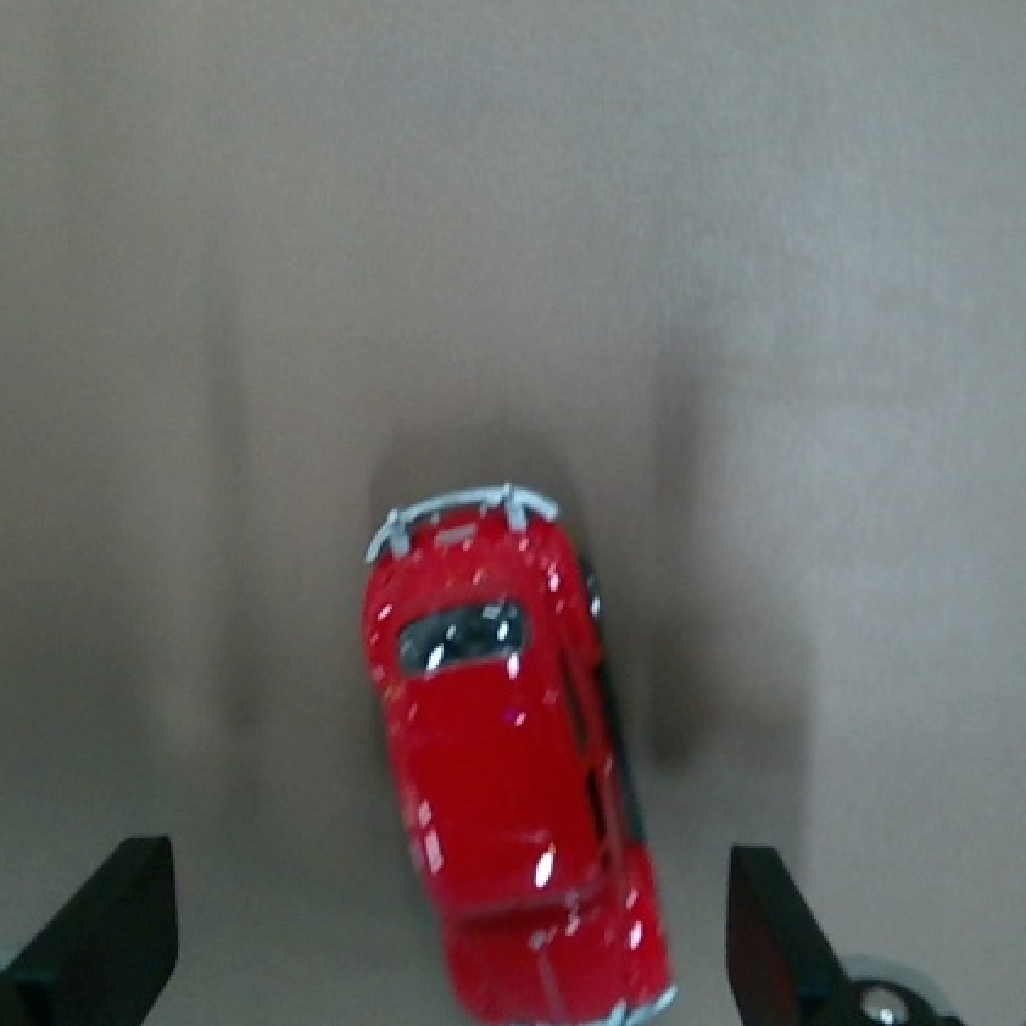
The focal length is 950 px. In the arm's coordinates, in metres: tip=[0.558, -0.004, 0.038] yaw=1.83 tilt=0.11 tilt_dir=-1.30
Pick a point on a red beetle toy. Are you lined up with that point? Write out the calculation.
Red beetle toy: at (481, 595)
Spot straight below the gripper: (463, 861)
Offset right in the image ≈ 0.003 m
Offset up in the image ≈ 0.046 m
Image right, in the arm's axes = (cos(yaw), sin(yaw)) = (cos(1.83), sin(1.83)) = (-0.256, 0.967)
Image up, in the arm's axes = (-sin(yaw), cos(yaw)) = (-0.967, -0.256)
Move = offset right × image right + offset up × image up = 0.003 × (-0.256, 0.967) + 0.046 × (-0.967, -0.256) = (-0.045, -0.009) m
Goal = tip + move = (0.558, -0.004) + (-0.045, -0.009) = (0.513, -0.013) m
Distance to move = √((-0.045)² + (-0.009)²) = 0.046 m
Lined up (within 0.02 m)? 0.046 ≥ 0.02, so no
